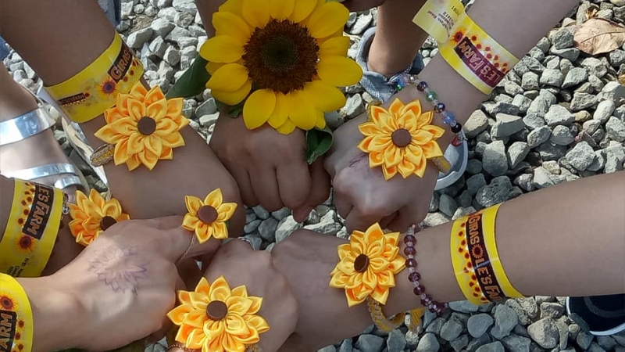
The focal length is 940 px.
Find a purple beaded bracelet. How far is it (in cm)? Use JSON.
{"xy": [416, 275], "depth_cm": 60.1}
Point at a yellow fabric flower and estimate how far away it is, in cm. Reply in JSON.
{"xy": [144, 127], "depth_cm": 62.6}
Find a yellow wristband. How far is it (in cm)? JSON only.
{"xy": [98, 83], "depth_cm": 64.0}
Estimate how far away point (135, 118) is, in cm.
62.9
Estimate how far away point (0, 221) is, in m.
0.598
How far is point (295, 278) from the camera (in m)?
0.631
